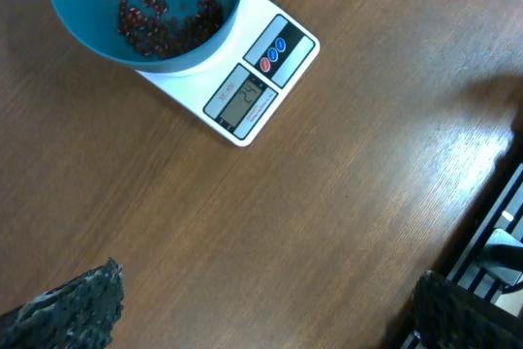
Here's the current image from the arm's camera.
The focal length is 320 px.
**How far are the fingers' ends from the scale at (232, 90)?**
About 28.3 cm.

